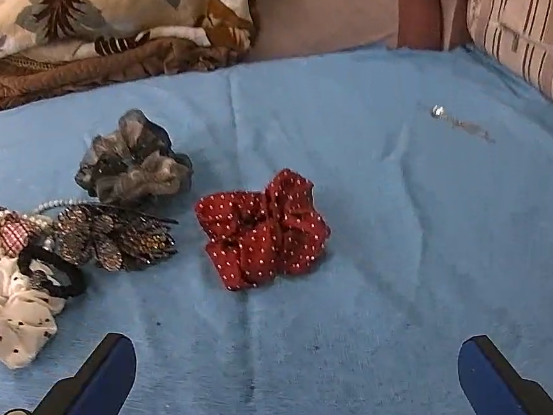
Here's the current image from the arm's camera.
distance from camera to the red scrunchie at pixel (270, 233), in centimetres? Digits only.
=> 25.3
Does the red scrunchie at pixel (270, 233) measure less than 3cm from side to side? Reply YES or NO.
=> NO
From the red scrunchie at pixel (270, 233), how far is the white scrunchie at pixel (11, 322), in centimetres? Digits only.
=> 18.2
